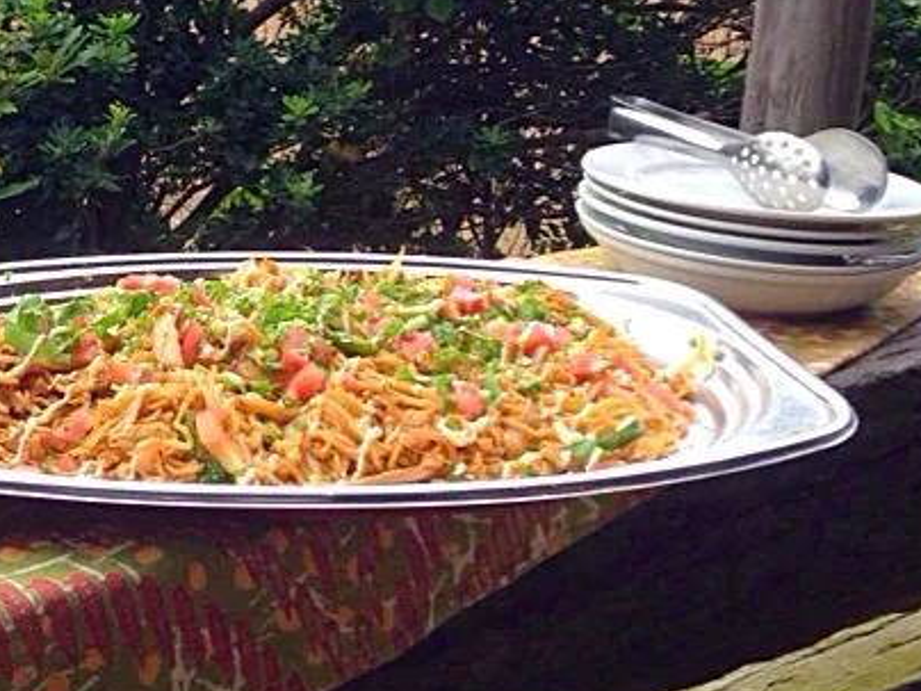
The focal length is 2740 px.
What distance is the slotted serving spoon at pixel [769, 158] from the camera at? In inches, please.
57.5 in
